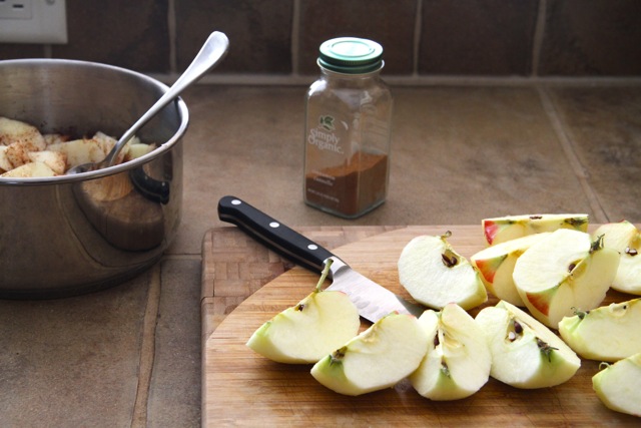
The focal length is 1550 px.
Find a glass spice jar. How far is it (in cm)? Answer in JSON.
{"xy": [348, 129], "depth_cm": 98.5}
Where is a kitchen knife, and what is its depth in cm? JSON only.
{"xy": [314, 261], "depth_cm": 91.4}
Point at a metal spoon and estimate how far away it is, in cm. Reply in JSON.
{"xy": [175, 89], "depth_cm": 94.5}
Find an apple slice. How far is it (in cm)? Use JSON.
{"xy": [375, 357], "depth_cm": 80.9}
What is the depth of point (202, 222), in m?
1.020
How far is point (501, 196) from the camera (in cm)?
106.5
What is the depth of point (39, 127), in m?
0.999
